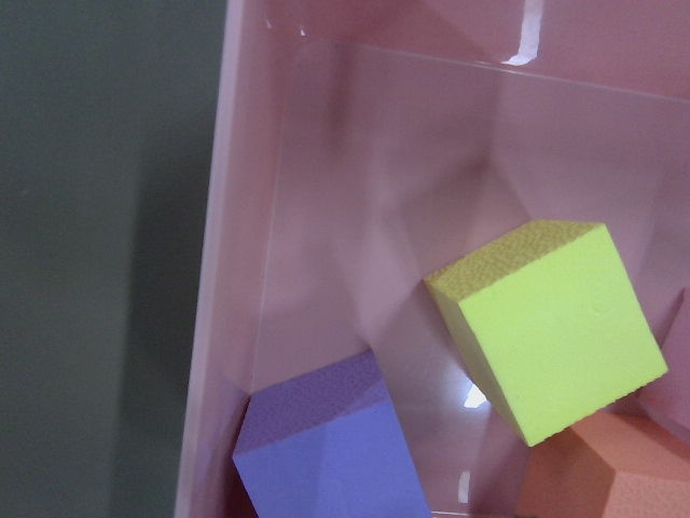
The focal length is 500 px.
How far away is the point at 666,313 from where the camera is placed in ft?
0.840

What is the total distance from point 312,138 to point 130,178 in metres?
0.086

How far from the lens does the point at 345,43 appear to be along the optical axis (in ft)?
0.754

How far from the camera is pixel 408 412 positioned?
9.98 inches

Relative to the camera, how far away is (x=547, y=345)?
0.187 metres

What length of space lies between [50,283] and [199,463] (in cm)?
13.9

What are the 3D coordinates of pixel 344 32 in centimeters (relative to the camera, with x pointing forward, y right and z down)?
(22.1, 0.0, -10.1)

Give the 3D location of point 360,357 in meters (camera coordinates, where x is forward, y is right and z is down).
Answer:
(0.241, 0.008, 0.046)

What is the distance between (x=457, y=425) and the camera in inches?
10.11

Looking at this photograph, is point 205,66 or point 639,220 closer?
point 205,66

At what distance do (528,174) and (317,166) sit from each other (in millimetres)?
103

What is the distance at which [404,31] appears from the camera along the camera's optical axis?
0.214 m

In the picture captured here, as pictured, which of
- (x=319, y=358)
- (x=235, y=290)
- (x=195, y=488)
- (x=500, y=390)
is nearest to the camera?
(x=195, y=488)

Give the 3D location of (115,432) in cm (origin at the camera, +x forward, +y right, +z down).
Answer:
(24.5, -11.2, 8.4)

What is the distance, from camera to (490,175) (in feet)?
0.794

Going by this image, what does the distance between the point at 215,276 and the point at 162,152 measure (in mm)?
120

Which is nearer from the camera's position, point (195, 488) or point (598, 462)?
point (195, 488)

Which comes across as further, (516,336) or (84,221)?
(84,221)

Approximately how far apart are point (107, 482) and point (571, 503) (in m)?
0.219

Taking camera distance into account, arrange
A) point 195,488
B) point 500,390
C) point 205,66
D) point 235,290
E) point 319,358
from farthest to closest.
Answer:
point 319,358 → point 205,66 → point 500,390 → point 235,290 → point 195,488

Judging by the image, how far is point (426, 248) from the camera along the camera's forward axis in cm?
24.4

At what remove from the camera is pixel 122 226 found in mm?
233

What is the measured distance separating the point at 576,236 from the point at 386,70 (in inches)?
4.48
